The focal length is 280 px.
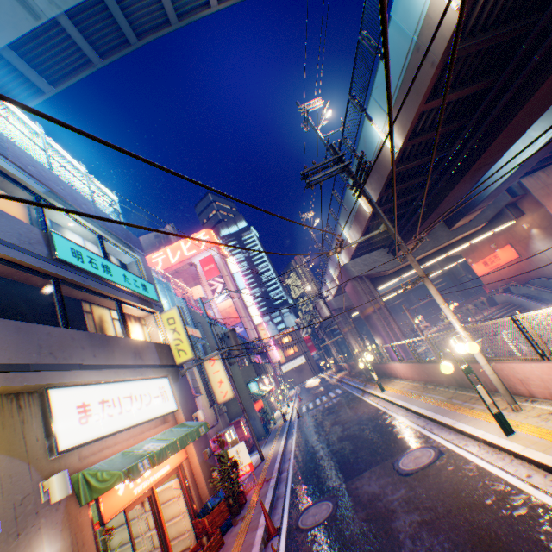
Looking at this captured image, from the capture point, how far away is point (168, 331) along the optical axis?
41.0ft

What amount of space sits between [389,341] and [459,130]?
1533cm

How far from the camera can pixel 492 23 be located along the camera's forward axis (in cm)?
816

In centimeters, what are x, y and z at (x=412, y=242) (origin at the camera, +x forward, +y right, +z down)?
(2170, 1075, -261)

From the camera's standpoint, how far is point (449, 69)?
2.44m

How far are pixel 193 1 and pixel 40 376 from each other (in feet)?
71.3

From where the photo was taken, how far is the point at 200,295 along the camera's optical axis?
45406mm

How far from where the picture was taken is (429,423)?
958 centimetres

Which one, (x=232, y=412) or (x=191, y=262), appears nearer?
(x=232, y=412)

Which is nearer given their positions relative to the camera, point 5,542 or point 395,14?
point 5,542

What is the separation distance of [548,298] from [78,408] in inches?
1308

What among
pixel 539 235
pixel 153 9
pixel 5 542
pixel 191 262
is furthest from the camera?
pixel 191 262

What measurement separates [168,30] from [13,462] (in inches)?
877

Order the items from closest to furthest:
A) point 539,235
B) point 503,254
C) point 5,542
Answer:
point 5,542, point 539,235, point 503,254

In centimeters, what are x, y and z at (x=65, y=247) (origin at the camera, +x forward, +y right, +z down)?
(817, -624, -83)

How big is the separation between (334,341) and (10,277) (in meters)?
55.0

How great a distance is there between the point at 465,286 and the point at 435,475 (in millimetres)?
62875

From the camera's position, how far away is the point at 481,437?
6.88m

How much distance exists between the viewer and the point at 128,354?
8852 mm

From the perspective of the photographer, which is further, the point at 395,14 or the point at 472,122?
the point at 472,122

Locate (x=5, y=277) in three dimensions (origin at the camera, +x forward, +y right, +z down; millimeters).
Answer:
(6699, -6563, 31)

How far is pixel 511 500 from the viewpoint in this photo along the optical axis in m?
4.93

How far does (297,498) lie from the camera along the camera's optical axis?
9086 mm
